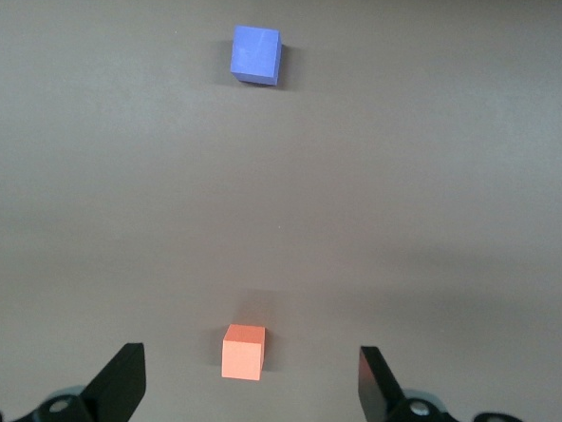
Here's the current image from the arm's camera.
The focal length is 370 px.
Along the approach axis, how far is the blue block ahead of the jaws?
35.6 cm
